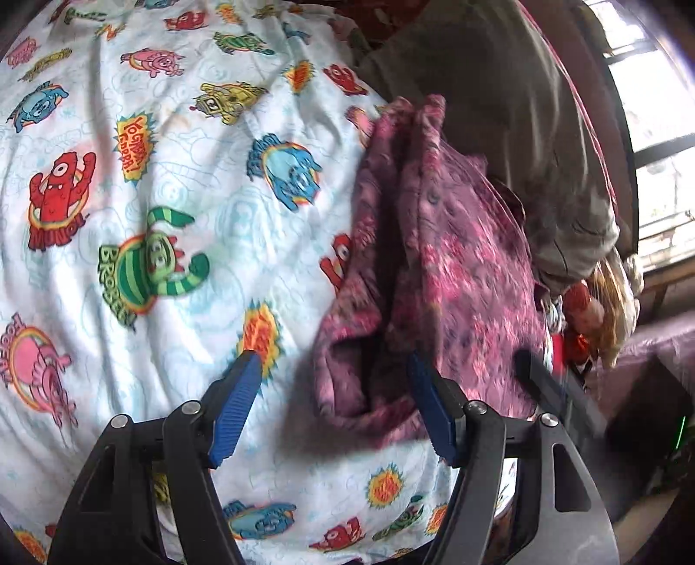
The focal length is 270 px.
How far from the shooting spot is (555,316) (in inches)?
20.48

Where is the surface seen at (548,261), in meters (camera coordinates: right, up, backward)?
(0.435, 0.053, -0.429)

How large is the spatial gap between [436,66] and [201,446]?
44.6 cm

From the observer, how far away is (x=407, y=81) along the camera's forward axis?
28.3cm

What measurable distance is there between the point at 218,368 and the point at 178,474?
59 mm

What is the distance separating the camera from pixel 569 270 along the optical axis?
420mm

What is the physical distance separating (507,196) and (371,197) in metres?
0.28

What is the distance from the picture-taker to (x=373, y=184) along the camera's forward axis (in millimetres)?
171

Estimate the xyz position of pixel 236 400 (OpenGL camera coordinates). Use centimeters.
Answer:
(-3.5, -3.9, -8.1)

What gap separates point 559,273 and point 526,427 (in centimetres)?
57.4

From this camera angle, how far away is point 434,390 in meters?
0.08

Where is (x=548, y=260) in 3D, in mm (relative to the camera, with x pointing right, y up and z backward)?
(432, 55, -427)

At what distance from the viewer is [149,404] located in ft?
0.26

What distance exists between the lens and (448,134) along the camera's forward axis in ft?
1.07

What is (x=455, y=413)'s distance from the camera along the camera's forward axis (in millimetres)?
68

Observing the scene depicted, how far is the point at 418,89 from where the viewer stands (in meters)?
0.29
